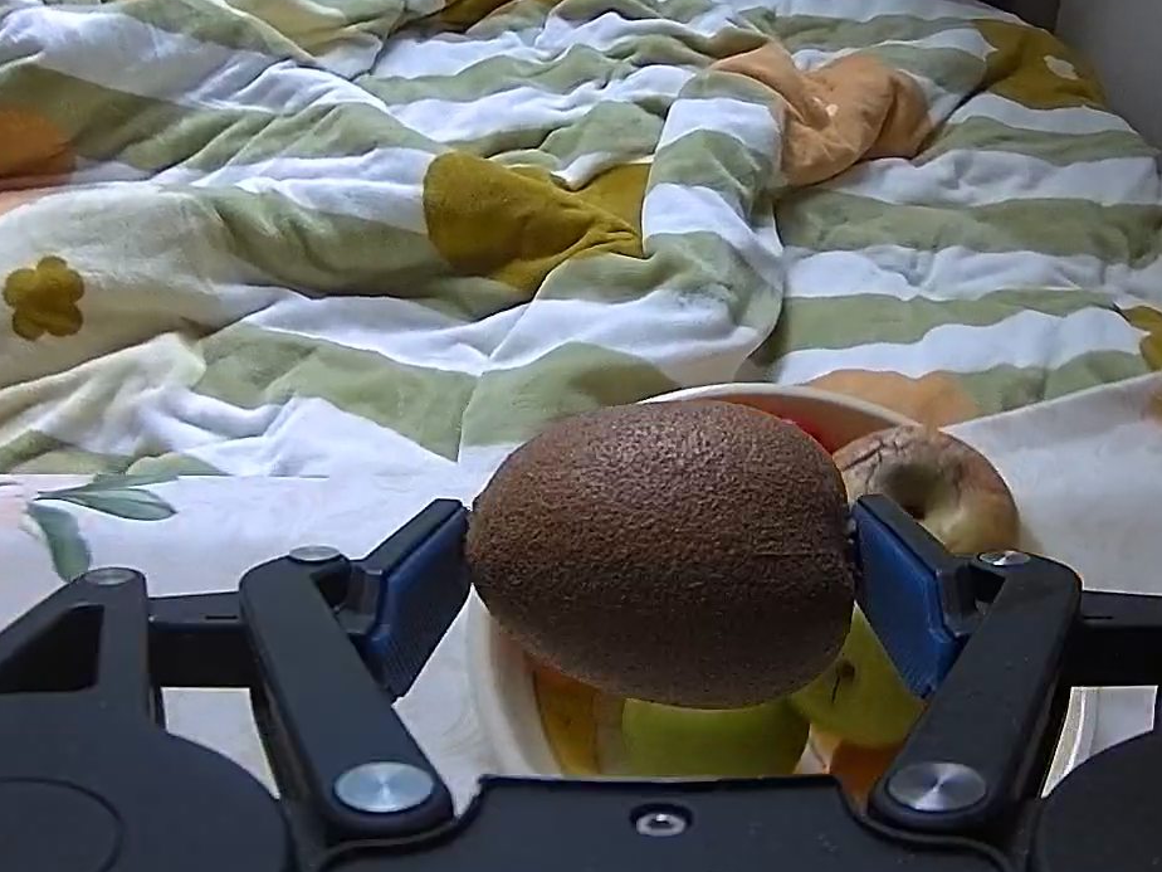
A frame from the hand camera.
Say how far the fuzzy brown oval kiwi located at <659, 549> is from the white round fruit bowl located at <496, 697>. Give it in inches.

5.7

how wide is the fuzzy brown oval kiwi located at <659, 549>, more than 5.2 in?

No.

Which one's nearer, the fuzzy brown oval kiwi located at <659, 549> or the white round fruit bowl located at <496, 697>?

fuzzy brown oval kiwi

